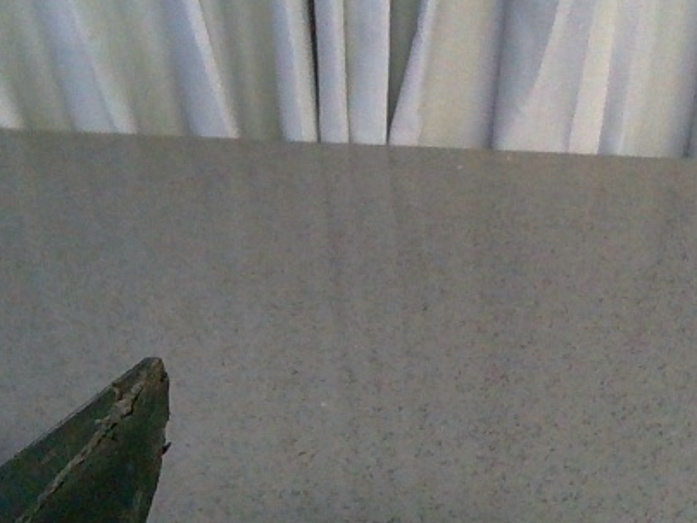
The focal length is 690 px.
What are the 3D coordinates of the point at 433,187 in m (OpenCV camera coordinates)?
(0.078, -0.067, 0.617)

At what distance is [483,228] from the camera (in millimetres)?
552

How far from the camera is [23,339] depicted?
477 millimetres

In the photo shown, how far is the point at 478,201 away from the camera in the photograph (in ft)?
1.94

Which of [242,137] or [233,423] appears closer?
[233,423]

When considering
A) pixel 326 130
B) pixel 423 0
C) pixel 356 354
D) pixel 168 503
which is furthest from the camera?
pixel 326 130

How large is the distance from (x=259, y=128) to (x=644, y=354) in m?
0.48

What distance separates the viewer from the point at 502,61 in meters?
0.61

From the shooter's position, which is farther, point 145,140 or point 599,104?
point 145,140

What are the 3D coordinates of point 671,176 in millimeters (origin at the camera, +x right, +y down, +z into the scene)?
(294, -77, 601)

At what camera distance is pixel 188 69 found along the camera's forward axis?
714 millimetres

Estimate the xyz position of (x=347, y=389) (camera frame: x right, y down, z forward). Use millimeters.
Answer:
(0, 75, 413)

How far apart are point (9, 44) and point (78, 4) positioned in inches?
5.24

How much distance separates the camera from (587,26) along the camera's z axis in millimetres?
554

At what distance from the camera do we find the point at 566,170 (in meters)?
0.62

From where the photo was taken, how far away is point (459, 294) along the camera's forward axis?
18.96 inches

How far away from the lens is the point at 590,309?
0.46m

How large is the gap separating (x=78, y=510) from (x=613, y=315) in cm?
42.6

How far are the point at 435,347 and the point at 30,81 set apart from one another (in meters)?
0.60

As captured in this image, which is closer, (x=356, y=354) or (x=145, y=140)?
(x=356, y=354)

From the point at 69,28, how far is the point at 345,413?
528mm

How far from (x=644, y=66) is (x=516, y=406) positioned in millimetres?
368

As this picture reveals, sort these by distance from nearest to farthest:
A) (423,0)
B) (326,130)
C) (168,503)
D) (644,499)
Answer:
1. (644,499)
2. (168,503)
3. (423,0)
4. (326,130)
